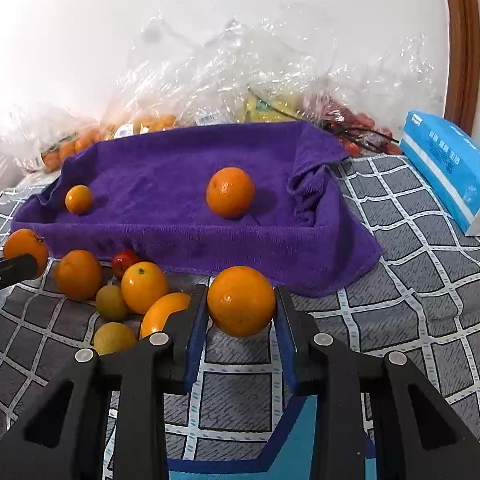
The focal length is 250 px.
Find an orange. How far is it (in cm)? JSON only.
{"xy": [239, 295], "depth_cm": 9.9}
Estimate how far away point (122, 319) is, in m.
0.15
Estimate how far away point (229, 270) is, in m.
0.11
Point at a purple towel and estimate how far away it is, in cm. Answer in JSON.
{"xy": [298, 233], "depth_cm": 14.7}
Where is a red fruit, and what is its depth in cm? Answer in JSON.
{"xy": [122, 260], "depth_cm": 16.7}
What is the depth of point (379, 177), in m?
0.24
